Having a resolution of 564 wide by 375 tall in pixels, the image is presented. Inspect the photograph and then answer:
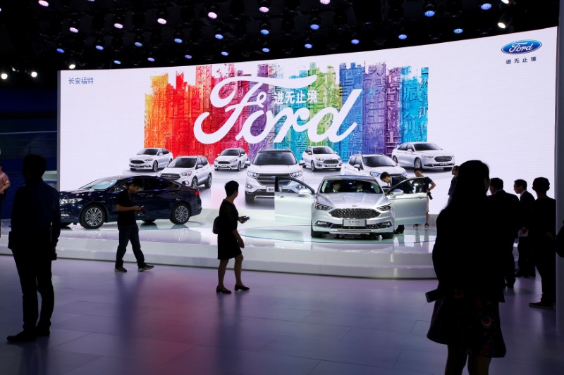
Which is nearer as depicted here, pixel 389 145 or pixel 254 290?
pixel 254 290

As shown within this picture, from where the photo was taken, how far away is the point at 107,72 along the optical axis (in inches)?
614

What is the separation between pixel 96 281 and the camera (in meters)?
7.56

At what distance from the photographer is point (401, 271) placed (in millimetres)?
7738

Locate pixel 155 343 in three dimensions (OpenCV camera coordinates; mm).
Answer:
(-1091, 1349, 4609)

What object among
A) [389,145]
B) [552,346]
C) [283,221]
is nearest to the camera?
[552,346]

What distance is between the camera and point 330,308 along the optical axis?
235 inches

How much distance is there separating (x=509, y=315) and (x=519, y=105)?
7438mm

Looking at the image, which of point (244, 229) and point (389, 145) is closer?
point (244, 229)

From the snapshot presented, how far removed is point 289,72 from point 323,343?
10.7 m

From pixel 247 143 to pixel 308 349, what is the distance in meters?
10.7

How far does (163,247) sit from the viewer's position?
927 centimetres

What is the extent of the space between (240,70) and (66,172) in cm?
600

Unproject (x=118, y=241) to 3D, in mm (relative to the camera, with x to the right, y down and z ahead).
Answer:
(-2950, 977, 9625)

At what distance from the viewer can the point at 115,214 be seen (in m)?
12.3

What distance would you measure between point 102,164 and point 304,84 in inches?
250

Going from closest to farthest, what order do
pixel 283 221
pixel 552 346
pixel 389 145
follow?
pixel 552 346 < pixel 283 221 < pixel 389 145

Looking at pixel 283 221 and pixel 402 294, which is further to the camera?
pixel 283 221

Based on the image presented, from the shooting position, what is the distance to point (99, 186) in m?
12.5

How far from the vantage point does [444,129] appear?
42.2 feet

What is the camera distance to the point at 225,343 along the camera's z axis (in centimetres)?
462

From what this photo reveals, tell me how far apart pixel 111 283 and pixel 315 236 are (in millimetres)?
3844

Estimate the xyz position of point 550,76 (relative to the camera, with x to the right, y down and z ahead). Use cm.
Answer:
(573, -238, 1142)
